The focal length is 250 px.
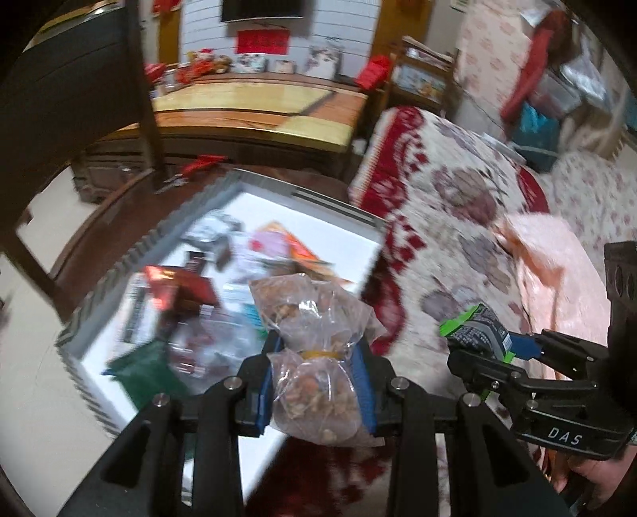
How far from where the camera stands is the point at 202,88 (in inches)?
33.38

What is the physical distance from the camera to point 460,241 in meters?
0.358

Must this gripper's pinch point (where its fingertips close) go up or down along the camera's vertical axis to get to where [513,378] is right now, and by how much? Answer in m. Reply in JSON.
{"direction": "down", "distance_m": 0.023}

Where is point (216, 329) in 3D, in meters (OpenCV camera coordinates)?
(-0.069, 0.039, 0.160)

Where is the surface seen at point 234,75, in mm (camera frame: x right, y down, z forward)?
(-587, -1450, 1277)

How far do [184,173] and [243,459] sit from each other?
1.328 feet

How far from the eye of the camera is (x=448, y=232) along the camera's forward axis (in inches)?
14.32

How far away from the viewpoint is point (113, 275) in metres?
0.189

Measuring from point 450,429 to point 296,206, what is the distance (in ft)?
0.976

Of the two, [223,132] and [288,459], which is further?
[223,132]

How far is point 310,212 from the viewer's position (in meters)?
0.312

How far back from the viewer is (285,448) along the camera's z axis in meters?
0.167

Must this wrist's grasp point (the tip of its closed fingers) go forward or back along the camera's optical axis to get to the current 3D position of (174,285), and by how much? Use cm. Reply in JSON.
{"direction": "forward", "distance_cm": 4.2}

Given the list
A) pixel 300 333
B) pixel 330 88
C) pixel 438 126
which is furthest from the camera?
pixel 330 88

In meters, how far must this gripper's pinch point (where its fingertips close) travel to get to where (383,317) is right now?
0.133

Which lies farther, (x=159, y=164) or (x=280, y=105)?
(x=280, y=105)

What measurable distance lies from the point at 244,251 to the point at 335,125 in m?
0.506

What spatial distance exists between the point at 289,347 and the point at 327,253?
17.8 cm

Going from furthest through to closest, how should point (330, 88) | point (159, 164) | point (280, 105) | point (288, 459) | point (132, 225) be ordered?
point (330, 88), point (280, 105), point (159, 164), point (132, 225), point (288, 459)

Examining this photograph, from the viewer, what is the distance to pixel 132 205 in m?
0.308

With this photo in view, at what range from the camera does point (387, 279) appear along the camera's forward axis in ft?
0.937

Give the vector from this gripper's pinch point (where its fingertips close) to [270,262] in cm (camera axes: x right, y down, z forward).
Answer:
(-3.9, -4.5, 8.0)

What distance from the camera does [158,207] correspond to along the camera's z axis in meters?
0.310

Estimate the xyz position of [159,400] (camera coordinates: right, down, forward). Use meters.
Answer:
(-0.054, 0.044, 0.064)

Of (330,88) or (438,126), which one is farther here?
(330,88)

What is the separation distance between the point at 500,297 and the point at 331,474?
0.335m

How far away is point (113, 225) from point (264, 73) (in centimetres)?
180.2
